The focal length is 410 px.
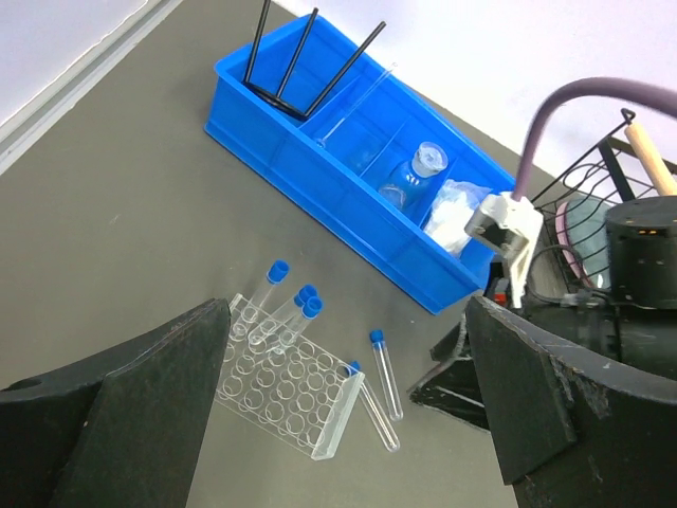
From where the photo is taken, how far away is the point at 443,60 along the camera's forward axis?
67.8 centimetres

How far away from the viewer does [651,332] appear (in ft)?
0.82

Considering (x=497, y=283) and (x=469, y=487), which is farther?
(x=469, y=487)

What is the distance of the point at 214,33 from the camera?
0.54 meters

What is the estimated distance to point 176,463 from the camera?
10.5 centimetres

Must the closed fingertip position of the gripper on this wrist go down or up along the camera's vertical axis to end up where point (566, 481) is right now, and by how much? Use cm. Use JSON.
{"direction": "down", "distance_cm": 2.6}

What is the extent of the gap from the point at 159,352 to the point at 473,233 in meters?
0.24

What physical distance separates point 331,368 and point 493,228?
20.1 cm

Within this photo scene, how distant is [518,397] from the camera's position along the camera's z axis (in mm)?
103

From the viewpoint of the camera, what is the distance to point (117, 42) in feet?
1.53

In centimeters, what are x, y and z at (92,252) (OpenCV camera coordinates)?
(-21.0, -0.2, 34.3)

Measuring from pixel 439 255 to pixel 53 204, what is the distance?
13.70 inches

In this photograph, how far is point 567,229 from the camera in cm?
60.8

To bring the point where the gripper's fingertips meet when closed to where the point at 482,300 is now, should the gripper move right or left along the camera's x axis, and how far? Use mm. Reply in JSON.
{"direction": "right", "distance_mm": 45}

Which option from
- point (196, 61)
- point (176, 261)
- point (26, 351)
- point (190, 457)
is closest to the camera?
point (190, 457)

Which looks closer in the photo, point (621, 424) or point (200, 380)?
point (621, 424)

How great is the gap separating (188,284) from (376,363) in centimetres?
19.5

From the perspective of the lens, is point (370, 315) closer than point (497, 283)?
No

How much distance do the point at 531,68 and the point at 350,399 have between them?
59.9 centimetres

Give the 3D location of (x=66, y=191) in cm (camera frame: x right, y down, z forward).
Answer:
(-24.2, -5.5, 35.7)

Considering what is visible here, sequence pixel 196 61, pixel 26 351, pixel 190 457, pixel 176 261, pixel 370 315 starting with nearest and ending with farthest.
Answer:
1. pixel 190 457
2. pixel 26 351
3. pixel 176 261
4. pixel 370 315
5. pixel 196 61

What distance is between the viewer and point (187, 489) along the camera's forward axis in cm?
11.3

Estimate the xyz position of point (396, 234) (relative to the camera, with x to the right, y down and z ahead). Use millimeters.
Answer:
(53, -21, 423)

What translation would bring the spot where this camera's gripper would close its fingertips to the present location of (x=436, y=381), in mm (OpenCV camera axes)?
(73, 82, 180)

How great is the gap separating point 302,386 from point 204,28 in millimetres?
470

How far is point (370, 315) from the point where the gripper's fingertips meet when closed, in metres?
0.29

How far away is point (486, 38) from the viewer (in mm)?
638
